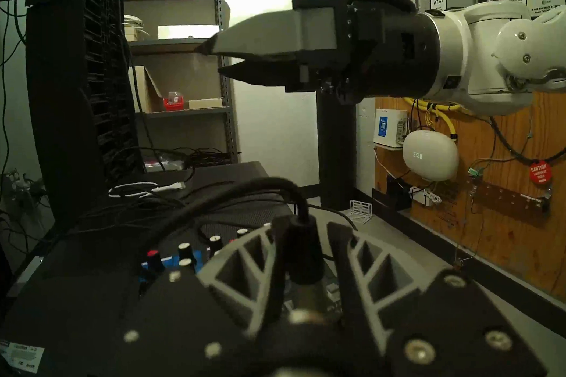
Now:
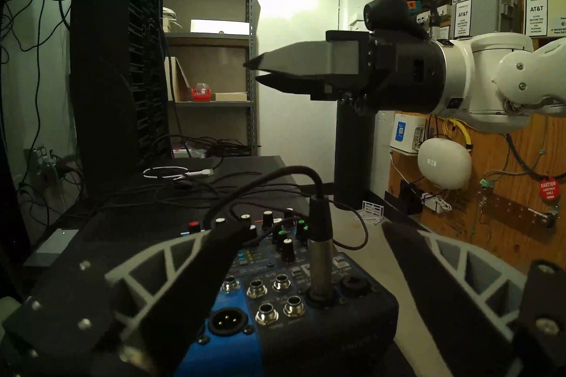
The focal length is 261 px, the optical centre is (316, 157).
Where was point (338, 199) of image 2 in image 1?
[325, 201]
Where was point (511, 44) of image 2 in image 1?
[508, 12]
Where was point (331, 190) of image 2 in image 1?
[317, 191]
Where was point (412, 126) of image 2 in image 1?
[394, 120]
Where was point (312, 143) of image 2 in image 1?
[294, 145]
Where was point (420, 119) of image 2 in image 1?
[402, 112]
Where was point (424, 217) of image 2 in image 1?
[414, 212]
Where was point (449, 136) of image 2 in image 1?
[433, 127]
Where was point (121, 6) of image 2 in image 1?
[75, 12]
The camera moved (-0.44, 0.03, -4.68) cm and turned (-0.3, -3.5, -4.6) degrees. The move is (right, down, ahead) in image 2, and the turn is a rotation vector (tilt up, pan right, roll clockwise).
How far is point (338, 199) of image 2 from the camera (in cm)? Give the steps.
In image 1: (325, 201)
Lens distortion: small
Without the rotation = (325, 201) rotated by (0.3, 3.5, 4.6) degrees = (337, 201)
Disparity in y = 201 - 199 = 2 px, too small to triangulate
Depth by eye ≈ 204.7 cm
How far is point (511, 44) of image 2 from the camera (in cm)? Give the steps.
In image 1: (508, 12)
Lens distortion: too large to triangulate
Depth by eye ≈ 23.2 cm
